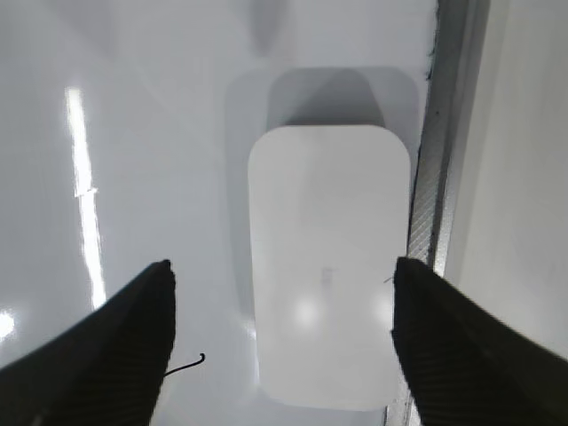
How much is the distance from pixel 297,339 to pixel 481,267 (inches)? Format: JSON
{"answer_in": 3}
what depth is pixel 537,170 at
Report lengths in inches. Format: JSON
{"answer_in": 7}
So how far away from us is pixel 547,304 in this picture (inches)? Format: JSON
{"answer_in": 8}
